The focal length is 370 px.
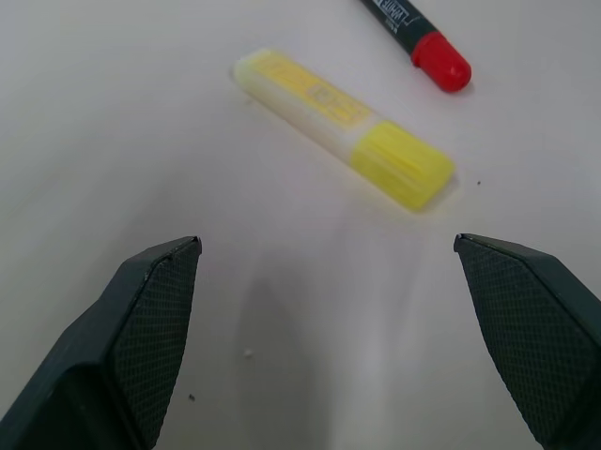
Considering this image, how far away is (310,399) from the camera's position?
105 millimetres

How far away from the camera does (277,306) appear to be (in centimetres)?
12.0

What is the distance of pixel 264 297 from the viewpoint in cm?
12.1

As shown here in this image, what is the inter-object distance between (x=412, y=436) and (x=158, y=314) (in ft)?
0.249

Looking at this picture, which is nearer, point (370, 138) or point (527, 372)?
point (527, 372)

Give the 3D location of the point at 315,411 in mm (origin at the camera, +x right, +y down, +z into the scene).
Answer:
(5, 52, 103)

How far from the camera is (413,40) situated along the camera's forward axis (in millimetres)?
188

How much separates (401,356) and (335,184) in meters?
0.071

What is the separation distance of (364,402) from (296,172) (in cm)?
9.0

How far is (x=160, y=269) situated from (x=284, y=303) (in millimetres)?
55

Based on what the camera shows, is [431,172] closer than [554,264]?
No

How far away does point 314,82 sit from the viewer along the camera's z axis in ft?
0.553

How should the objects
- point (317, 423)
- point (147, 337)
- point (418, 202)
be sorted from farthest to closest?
1. point (418, 202)
2. point (317, 423)
3. point (147, 337)

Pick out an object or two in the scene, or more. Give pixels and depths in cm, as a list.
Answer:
- highlighter [344,128]: 15.6 cm

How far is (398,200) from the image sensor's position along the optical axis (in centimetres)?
14.6

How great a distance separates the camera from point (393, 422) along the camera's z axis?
4.02 inches

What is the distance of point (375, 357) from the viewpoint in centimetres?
11.3

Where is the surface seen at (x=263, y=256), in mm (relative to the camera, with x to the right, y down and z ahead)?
(-11, 11, 129)
